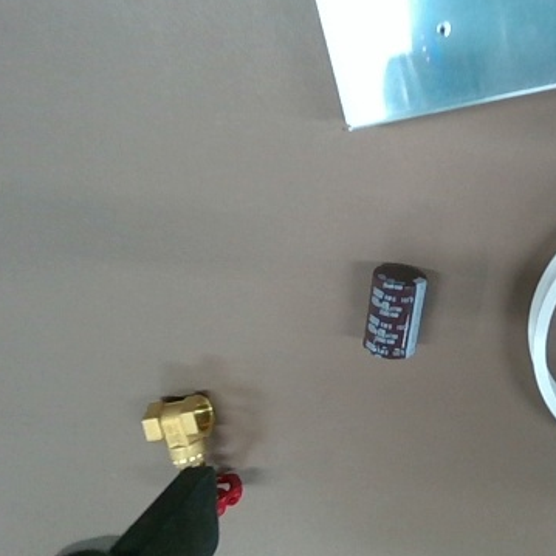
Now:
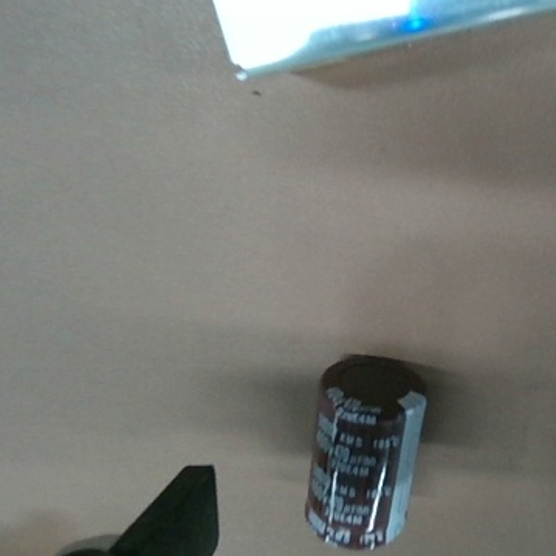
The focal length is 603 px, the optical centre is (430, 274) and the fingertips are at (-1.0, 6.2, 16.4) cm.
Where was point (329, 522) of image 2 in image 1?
[377, 344]
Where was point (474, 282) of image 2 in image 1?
[451, 223]
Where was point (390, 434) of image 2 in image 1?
[409, 295]
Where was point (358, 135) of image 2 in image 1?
[394, 149]
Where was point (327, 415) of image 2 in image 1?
[377, 287]
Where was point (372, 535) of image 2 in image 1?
[399, 351]
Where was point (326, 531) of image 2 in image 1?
[375, 350]
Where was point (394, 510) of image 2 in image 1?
[410, 338]
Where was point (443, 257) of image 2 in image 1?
[435, 211]
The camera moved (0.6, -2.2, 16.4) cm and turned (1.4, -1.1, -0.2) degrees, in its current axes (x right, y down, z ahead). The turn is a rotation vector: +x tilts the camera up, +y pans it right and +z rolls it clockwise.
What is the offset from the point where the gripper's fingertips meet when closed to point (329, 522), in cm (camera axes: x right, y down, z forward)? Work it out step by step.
Match in image 1: (377, 344)
Lens distortion: small
Corrected for the turn = (377, 344) rotated by (-1.4, 1.1, 0.2) degrees = (388, 359)
Shift in y = 359 - 522 = -163 px
Pixels from centre = 359 - 274 = 85 px
Depth = (focal length * move down - pixels from centre * move ahead) / shift = (603 * (-2.2) - 85 * 16.4) / (-163) = (-1326.6 - 1394) / (-163) = -2720.6 / (-163) = 16.7 cm
Right of the camera = (x - centre x) * depth / focal length = (329 - 430) * 16.7 / 603 = -2.8 cm
Down from the camera = (y - centre y) * depth / focal length = (522 - 274) * 16.7 / 603 = 6.9 cm
Offset = (right, down, depth) - fingertips = (-2.8, 6.9, 16.7) - (-1.0, 6.2, 16.4) = (-1.8, 0.7, 0.3) cm
Is that point where the fingertips would close? yes
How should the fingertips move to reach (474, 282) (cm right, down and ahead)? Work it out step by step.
Match in image 1: (451, 223)
Lens distortion: small
Corrected for the turn = (451, 223) rotated by (-1.4, 1.1, 0.2) degrees = (463, 238)
Shift in y = 238 - 282 = -44 px
Pixels from centre = 238 - 274 = -36 px
Depth = (focal length * move down - pixels from centre * move ahead) / shift = (603 * (-2.2) - (-36) * 16.4) / (-44) = (-1326.6 - (-590.4)) / (-44) = -736.2 / (-44) = 16.7 cm
Right of the camera = (x - centre x) * depth / focal length = (474 - 430) * 16.7 / 603 = 1.2 cm
Down from the camera = (y - centre y) * depth / focal length = (282 - 274) * 16.7 / 603 = 0.2 cm
Offset = (right, down, depth) - fingertips = (1.2, 0.2, 16.7) - (-1.0, 6.2, 16.4) = (2.2, -6.0, 0.3) cm
Is that point where the fingertips would close? no
